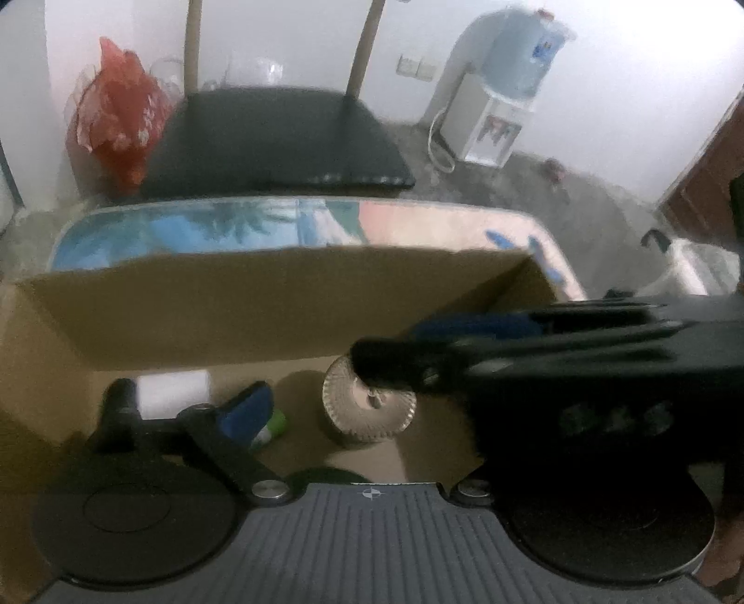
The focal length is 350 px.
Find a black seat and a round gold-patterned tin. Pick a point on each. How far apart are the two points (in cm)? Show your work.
Black seat: pixel (279, 140), depth ≈ 46.0 cm
Round gold-patterned tin: pixel (370, 409), depth ≈ 19.3 cm
Gap in the image plane ≈ 33.5 cm
Depth gap = 46.0 - 19.3 = 26.7 cm
Straight-line distance = √(gap in the image plane² + depth gap²) = √(33.5² + 26.7²) = 42.8 cm
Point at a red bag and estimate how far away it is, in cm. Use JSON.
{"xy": [116, 130], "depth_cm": 59.0}
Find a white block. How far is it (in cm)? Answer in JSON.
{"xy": [172, 395], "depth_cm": 17.8}
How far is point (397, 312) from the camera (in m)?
0.22
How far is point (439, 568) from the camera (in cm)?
4.2
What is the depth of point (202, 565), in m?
0.04
